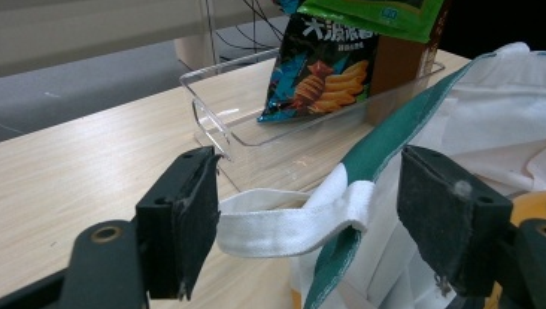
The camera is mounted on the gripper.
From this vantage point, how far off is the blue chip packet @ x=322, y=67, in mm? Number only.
343

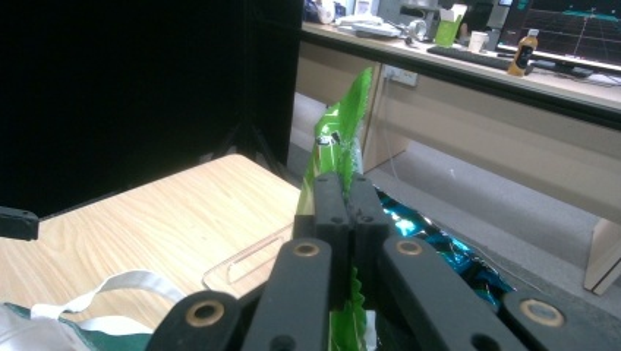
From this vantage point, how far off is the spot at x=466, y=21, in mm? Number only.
1829

